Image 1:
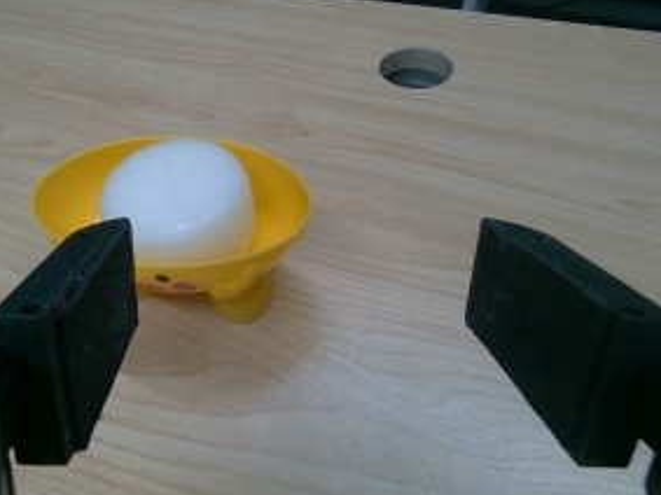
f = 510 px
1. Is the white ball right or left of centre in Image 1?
Left.
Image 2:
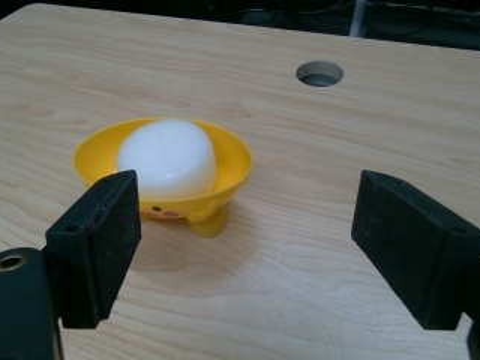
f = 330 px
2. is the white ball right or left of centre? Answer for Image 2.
Left.
